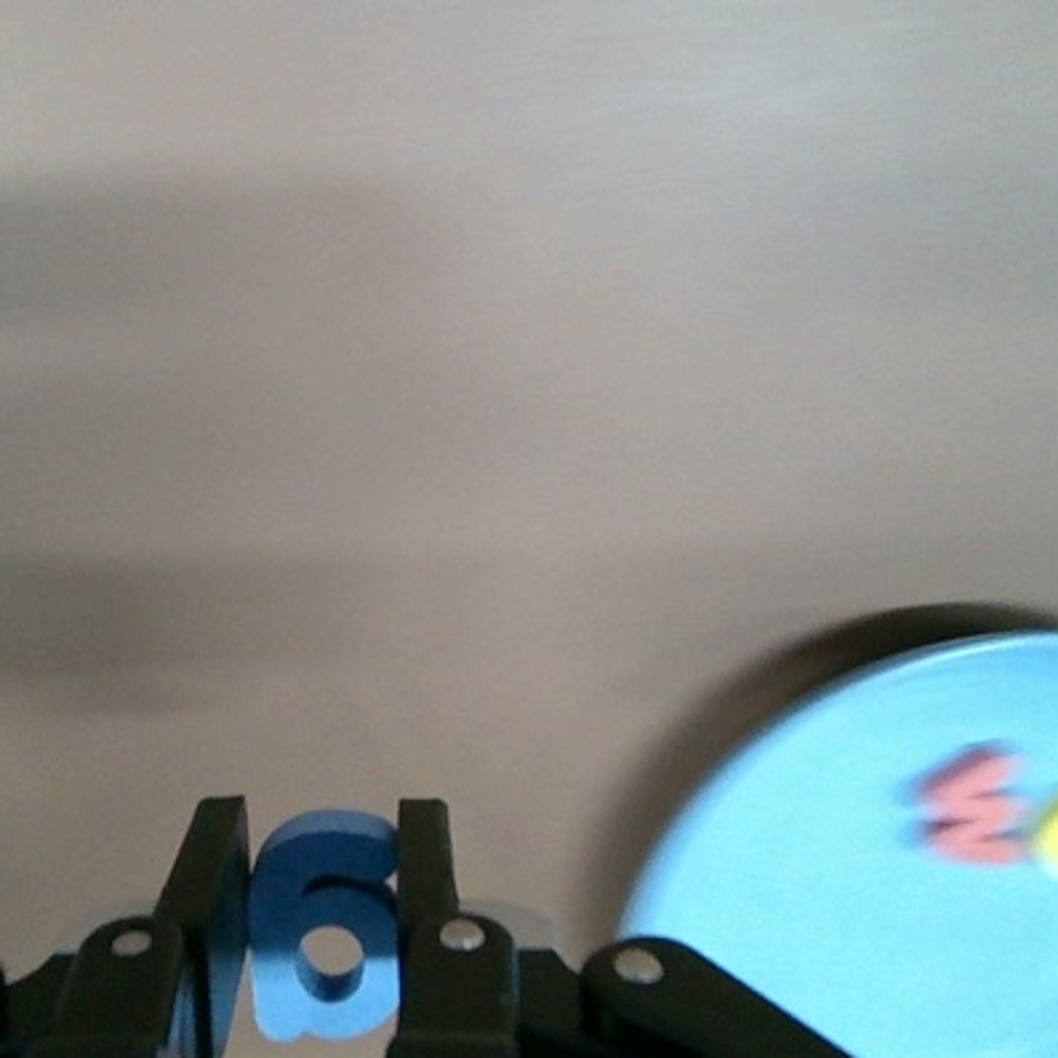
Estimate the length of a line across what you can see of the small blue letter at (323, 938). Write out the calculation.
Actual size: about 3.4 cm
Edge pixels: (323, 811), (323, 1038)
Size in pixels = 1038 - 811 = 227 px
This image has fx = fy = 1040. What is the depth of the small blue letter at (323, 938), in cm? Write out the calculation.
Distance = focal length * actual size / size in pixels = 1040 * 3.4 / 227 = 15.6 cm
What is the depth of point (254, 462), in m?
0.26
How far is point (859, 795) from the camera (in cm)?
28.5
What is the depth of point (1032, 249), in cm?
24.7
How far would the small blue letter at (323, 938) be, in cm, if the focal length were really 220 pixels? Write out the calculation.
Distance = focal length * actual size / size in pixels = 220 * 3.4 / 227 = 3.3 cm
